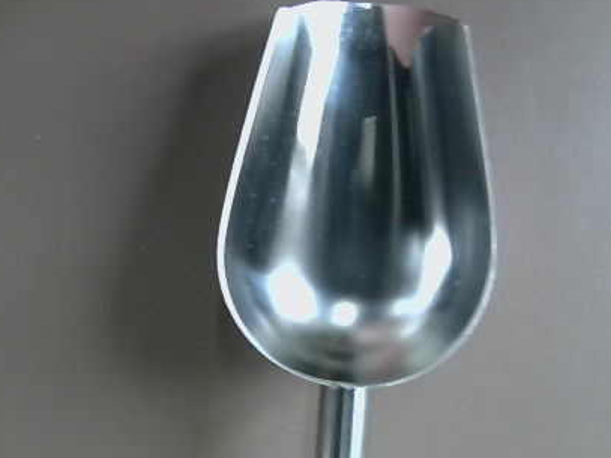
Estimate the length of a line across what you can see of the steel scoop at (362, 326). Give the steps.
True size ≈ 8.5 cm
Edges: (224, 299), (458, 346)
Apparent size = √((458 − 224)² + (346 − 299)²) = 239 px
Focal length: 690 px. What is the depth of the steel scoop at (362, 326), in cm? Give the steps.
Distance from the camera = focal length × true size / apparent size = 690 × 8.5 / 239 = 24.5 cm
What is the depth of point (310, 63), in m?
0.263
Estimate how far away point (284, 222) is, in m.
0.264
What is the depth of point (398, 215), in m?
0.269
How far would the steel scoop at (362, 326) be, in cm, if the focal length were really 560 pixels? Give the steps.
Distance from the camera = focal length × true size / apparent size = 560 × 8.5 / 239 = 19.9 cm
